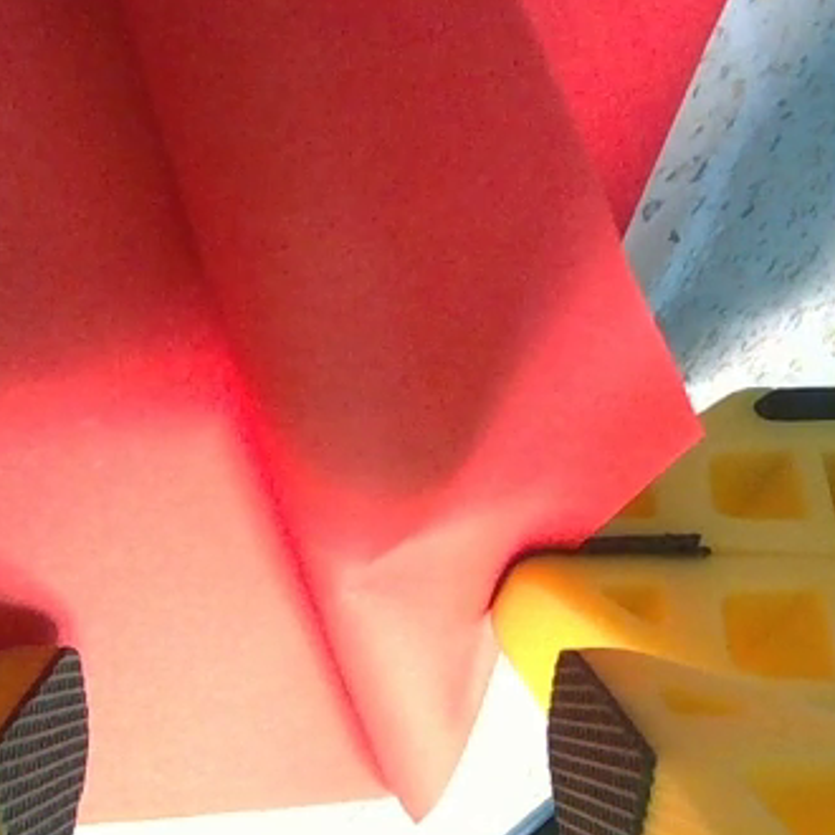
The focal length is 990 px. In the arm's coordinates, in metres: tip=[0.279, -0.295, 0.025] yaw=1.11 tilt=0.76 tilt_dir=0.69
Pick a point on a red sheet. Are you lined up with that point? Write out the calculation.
Red sheet: pixel (1, 433)
Going straight down, the gripper lands at: (209, 577)
Offset right in the picture ≈ -0.016 m
Offset up in the picture ≈ 0.034 m
Picture right, in the arm's axes = (cos(yaw), sin(yaw)) = (cos(1.11), sin(1.11)) = (0.445, 0.896)
Picture up, in the arm's axes = (-sin(yaw), cos(yaw)) = (-0.896, 0.445)
Move = offset right × picture right + offset up × picture up = -0.016 × (0.445, 0.896) + 0.034 × (-0.896, 0.445) = (-0.038, 0.001) m
Target = tip + move = (0.279, -0.295) + (-0.038, 0.001) = (0.241, -0.294) m
Distance to move = √((-0.038)² + 0.001²) = 0.038 m
Lined up (within 0.02 m)? 0.038 ≥ 0.02, so no
